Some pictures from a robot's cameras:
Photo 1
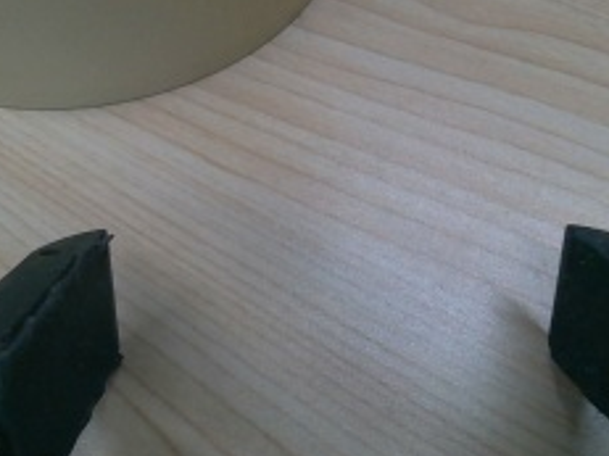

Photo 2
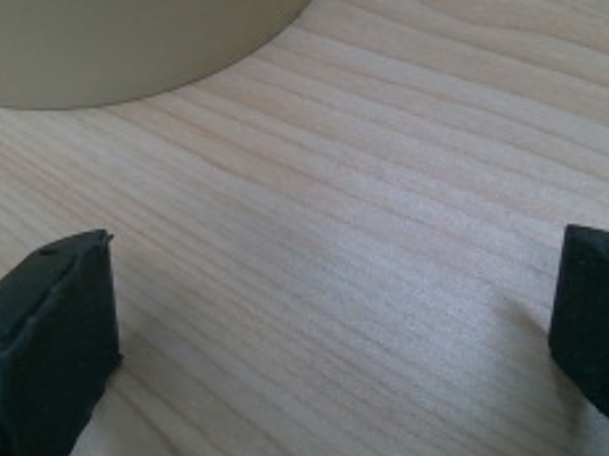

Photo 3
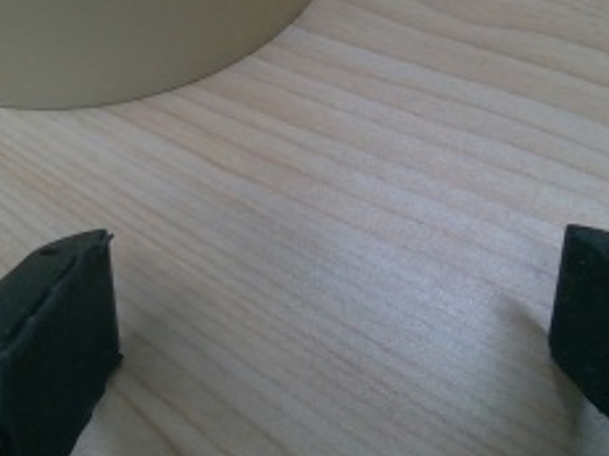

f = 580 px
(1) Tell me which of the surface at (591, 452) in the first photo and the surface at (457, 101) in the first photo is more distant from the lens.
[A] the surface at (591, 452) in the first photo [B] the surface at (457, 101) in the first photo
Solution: B
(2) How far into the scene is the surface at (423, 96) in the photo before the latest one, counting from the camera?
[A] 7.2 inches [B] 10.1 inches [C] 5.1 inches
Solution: C
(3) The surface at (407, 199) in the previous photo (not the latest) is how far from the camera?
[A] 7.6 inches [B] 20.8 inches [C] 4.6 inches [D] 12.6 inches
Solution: C
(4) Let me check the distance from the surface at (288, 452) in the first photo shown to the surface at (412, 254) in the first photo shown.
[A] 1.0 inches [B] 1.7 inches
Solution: B
